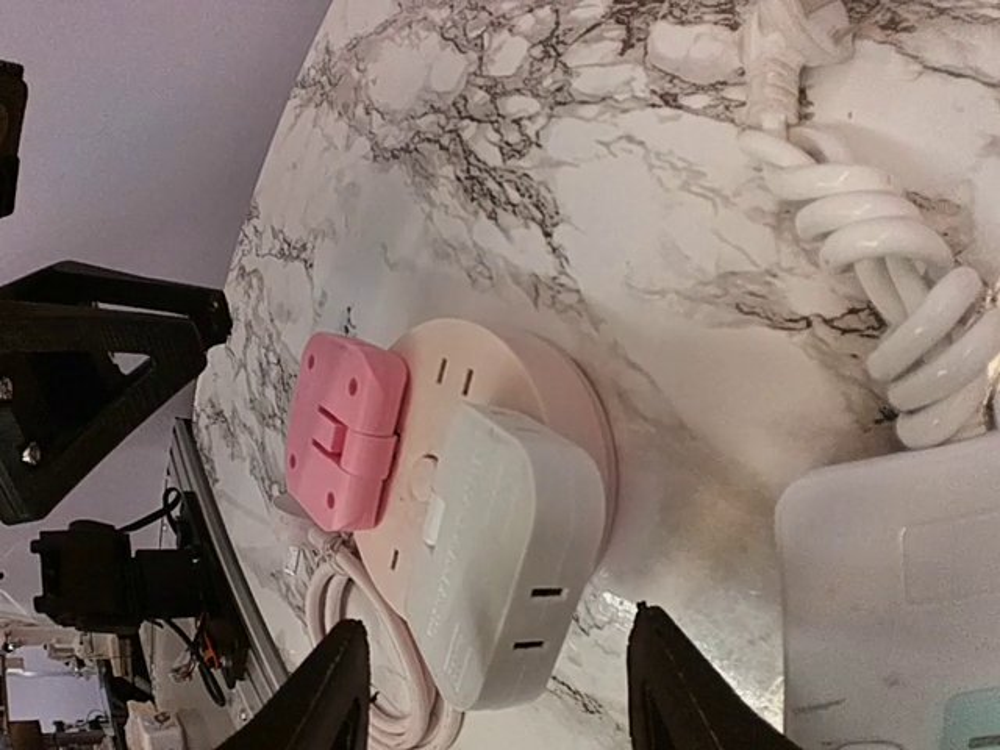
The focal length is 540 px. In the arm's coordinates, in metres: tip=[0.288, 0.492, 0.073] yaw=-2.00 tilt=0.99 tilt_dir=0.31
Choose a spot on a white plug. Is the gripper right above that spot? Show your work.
White plug: pixel (505, 561)
Where the gripper would land: (500, 642)
Error right in the image ≈ 0.001 m
Error up in the image ≈ 0.017 m
Image right, in the arm's axes = (cos(yaw), sin(yaw)) = (cos(-2.00), sin(-2.00)) = (-0.416, -0.909)
Image up, in the arm's axes = (-sin(yaw), cos(yaw)) = (0.909, -0.416)
Move = error right × image right + error up × image up = 0.001 × (-0.416, -0.909) + 0.017 × (0.909, -0.416) = (0.015, -0.008) m
Goal = tip + move = (0.288, 0.492) + (0.015, -0.008) = (0.303, 0.484) m
Distance to move = √(0.015² + (-0.008)²) = 0.017 m
Lined up (within 0.02 m)? 0.017 < 0.02, so yes
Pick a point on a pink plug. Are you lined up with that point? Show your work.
Pink plug: pixel (352, 382)
Where the gripper would land: (500, 642)
Error right in the image ≈ -0.080 m
Error up in the image ≈ 0.065 m
Image right, in the arm's axes = (cos(yaw), sin(yaw)) = (cos(-2.00), sin(-2.00)) = (-0.416, -0.909)
Image up, in the arm's axes = (-sin(yaw), cos(yaw)) = (0.909, -0.416)
Move = error right × image right + error up × image up = -0.080 × (-0.416, -0.909) + 0.065 × (0.909, -0.416) = (0.092, 0.046) m
Goal = tip + move = (0.288, 0.492) + (0.092, 0.046) = (0.380, 0.538) m
Distance to move = √(0.092² + 0.046²) = 0.103 m
Lined up (within 0.02 m)? 0.103 ≥ 0.02, so no
